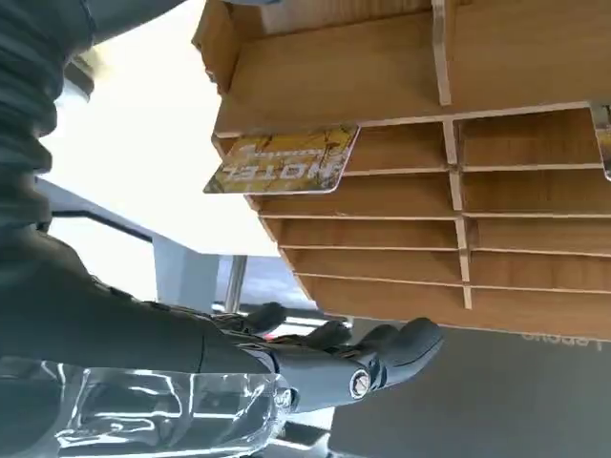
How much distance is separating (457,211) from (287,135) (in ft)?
0.256

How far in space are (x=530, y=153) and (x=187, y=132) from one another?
0.277m

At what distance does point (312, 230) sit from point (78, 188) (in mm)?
421

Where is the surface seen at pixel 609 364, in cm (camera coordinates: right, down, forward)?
(23.2, 10.3, 29.6)

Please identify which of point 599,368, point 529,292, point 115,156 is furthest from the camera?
point 115,156

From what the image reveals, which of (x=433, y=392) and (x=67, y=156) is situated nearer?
(x=433, y=392)

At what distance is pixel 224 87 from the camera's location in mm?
187

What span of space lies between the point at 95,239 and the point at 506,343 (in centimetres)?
372.3

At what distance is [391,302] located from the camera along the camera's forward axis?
0.241m

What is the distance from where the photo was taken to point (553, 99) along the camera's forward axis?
12.5cm

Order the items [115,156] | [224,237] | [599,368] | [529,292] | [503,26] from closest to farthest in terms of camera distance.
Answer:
[503,26]
[529,292]
[599,368]
[115,156]
[224,237]

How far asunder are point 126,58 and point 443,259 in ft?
0.758

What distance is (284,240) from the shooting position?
0.755 feet

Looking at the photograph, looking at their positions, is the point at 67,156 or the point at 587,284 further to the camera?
the point at 67,156

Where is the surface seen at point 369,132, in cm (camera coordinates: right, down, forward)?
(2.8, -4.2, 17.8)

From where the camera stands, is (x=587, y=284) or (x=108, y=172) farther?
(x=108, y=172)

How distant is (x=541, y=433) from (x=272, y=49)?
0.306 m

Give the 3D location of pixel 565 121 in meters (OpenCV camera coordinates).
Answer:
(0.095, -0.039, 0.144)

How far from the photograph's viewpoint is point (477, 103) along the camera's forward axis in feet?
0.443

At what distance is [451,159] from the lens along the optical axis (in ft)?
0.508

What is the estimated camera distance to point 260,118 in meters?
0.172

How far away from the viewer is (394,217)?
0.183 meters

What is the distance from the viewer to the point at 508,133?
0.151 m
